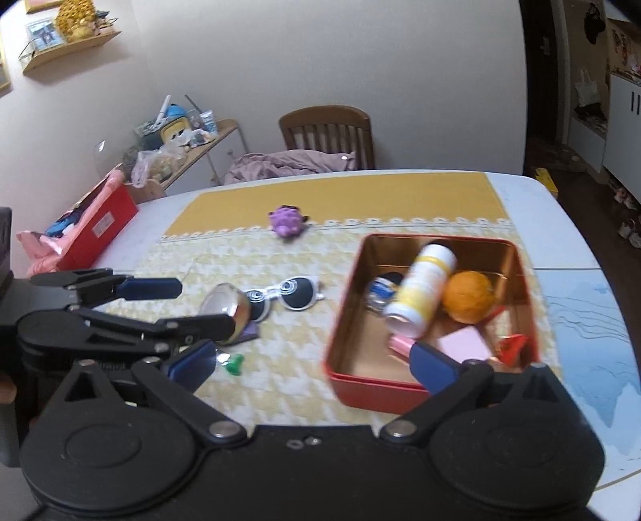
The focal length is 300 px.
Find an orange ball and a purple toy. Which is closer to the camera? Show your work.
Orange ball: at (468, 295), depth ≈ 25.6 cm
Purple toy: at (288, 223), depth ≈ 45.7 cm
Depths: 25.6 < 45.7
Closer to the camera: orange ball
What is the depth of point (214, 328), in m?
0.177
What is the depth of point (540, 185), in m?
0.446
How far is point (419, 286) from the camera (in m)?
0.283
